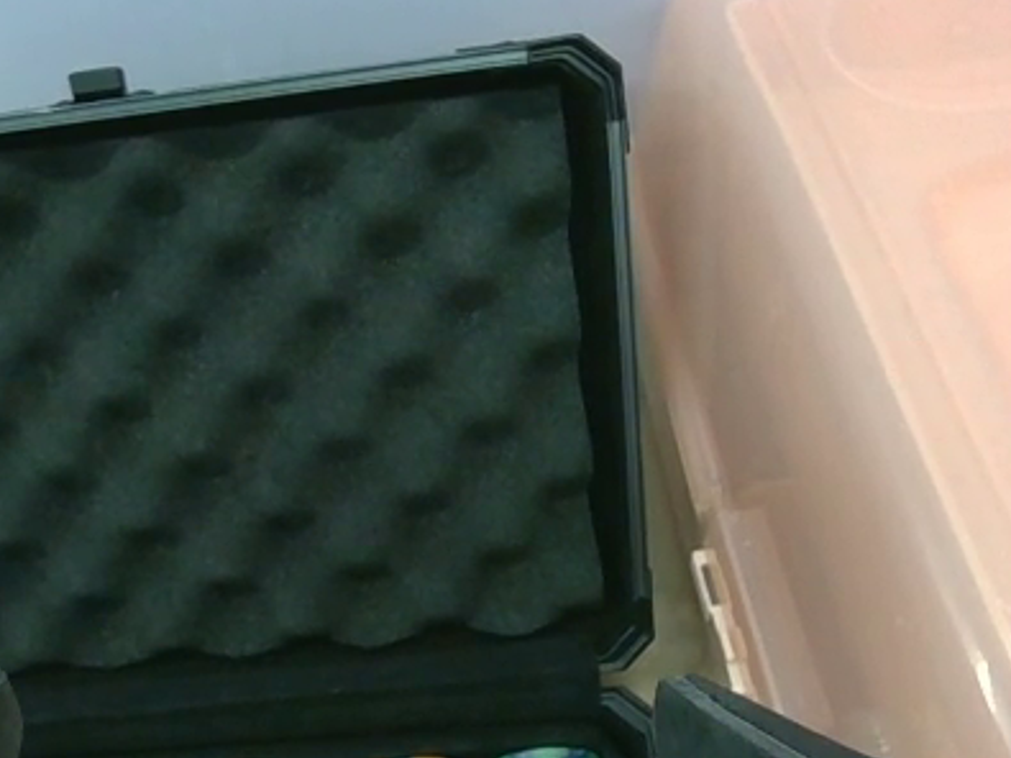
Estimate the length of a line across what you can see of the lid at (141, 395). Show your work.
Actual size ≈ 20.2 cm
Endpoints: (127, 94), (155, 659)
Size in pixels = √((155 - 127)² + (659 - 94)²) = 566 px
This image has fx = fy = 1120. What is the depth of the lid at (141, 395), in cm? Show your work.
Depth = focal length × actual size / size in pixels = 1120 × 20.2 / 566 = 40.0 cm
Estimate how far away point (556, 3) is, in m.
0.407
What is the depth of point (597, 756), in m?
0.390
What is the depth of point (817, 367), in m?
0.298
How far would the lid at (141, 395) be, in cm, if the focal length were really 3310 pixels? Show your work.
Depth = focal length × actual size / size in pixels = 3310 × 20.2 / 566 = 118.1 cm
